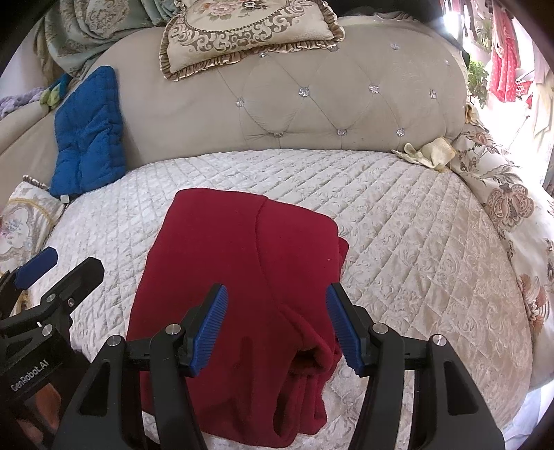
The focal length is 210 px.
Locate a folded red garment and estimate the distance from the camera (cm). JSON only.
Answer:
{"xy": [242, 277], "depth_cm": 17.3}

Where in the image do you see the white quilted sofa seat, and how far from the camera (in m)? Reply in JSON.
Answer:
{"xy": [398, 224], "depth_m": 0.275}

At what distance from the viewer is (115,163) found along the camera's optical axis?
0.517 m

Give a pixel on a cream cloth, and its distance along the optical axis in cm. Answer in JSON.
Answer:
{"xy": [429, 152], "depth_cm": 40.0}

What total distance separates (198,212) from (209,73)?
0.439m

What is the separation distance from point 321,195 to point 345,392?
0.937 feet

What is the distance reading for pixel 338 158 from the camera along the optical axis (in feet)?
1.414

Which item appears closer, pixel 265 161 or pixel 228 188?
pixel 228 188

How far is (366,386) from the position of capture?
142 mm

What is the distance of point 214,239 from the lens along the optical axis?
19.8 centimetres

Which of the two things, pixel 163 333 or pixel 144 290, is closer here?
pixel 163 333

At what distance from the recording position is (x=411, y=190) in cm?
32.8

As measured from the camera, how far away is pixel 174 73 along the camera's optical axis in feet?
1.362

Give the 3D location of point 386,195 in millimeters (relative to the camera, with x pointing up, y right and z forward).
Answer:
(62, 184, 323)

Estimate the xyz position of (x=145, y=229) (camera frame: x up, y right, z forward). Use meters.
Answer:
(0.005, -0.244, 0.338)

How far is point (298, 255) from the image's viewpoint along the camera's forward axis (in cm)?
18.6

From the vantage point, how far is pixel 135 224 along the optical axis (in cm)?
35.4

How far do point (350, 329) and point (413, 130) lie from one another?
0.540 m

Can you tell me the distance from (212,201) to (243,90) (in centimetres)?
36.5

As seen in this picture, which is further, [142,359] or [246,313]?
[246,313]
